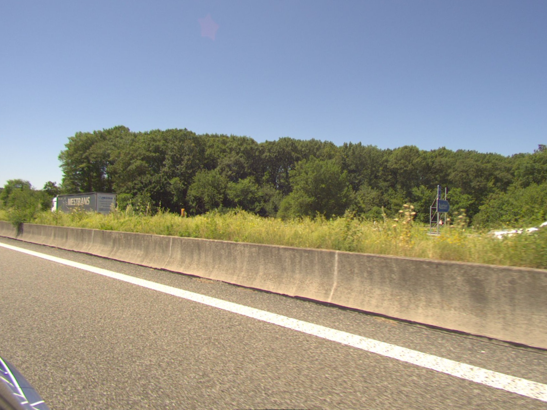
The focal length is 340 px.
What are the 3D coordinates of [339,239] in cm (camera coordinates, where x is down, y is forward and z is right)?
(54, 553, 107)

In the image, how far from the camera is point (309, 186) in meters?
49.9

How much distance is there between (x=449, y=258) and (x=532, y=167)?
71301 mm

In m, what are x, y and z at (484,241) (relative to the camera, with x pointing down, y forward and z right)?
(0.56, 5.27, 3.30)

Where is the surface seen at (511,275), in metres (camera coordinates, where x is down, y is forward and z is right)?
(0.75, 3.68, 2.60)

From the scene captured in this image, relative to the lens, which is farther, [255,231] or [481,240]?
[255,231]

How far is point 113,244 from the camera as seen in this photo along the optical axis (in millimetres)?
9955

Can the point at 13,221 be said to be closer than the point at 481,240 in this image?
No

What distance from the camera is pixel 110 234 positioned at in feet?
33.0

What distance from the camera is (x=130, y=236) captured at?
30.3 ft

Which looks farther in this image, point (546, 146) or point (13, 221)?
point (546, 146)

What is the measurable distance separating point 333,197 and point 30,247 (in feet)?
142

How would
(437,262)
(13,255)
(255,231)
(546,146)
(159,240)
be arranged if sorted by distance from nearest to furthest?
(437,262), (255,231), (159,240), (13,255), (546,146)

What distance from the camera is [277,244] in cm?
655

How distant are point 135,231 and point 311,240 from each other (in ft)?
19.4

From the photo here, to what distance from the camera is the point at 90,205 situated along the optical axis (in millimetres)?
44349

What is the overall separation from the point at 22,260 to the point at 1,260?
643mm

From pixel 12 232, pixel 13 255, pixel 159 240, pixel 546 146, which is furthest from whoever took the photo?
pixel 546 146

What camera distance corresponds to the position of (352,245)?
5196mm

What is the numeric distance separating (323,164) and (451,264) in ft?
154

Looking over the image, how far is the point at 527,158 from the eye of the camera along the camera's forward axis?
6339 cm

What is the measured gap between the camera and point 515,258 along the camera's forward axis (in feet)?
13.2

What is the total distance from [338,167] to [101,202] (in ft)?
105
